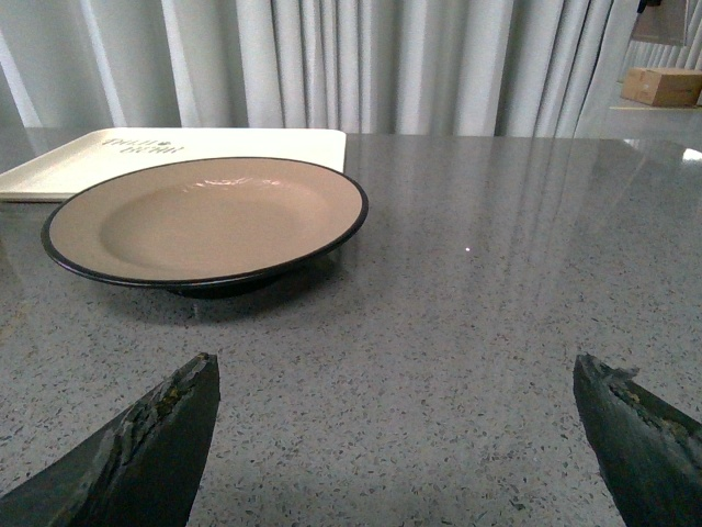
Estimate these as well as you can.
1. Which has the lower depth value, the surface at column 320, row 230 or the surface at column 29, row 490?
The surface at column 29, row 490.
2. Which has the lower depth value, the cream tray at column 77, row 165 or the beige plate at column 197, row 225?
The beige plate.
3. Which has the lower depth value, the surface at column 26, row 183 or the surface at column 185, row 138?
The surface at column 26, row 183.
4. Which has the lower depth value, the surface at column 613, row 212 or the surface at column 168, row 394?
The surface at column 168, row 394.
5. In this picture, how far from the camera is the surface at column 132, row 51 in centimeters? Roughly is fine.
68 centimetres.
